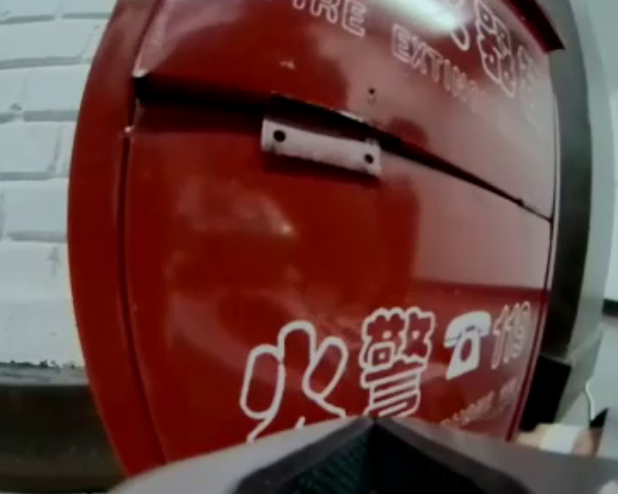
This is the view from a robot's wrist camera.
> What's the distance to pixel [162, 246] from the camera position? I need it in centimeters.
7.1 centimeters
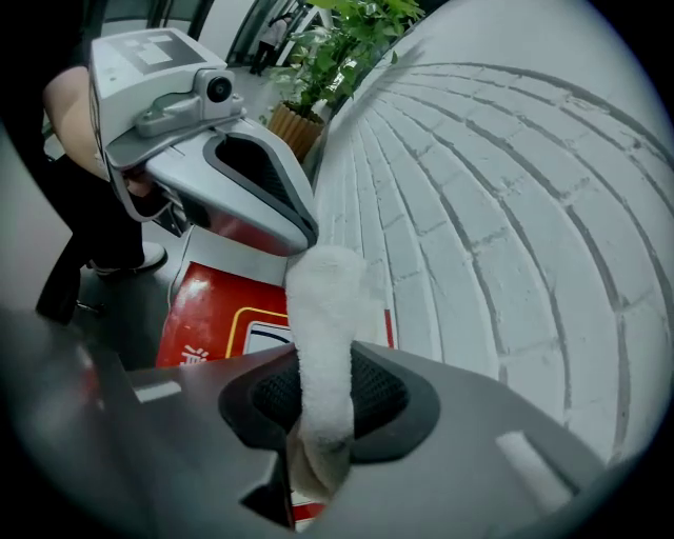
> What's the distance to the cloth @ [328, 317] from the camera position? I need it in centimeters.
8.7 centimeters
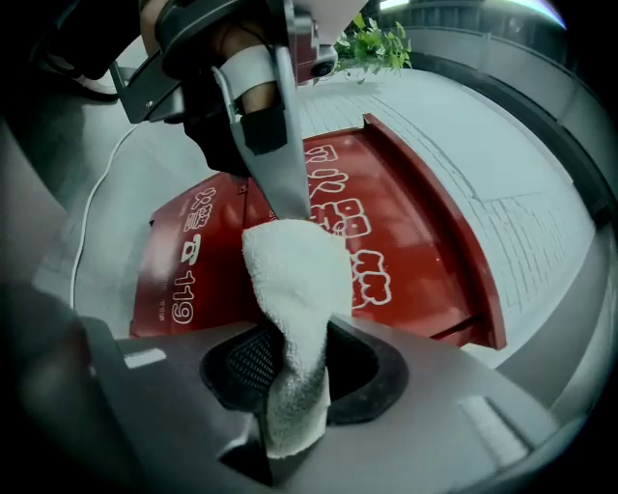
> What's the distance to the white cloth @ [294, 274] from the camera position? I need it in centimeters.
8.8 centimeters
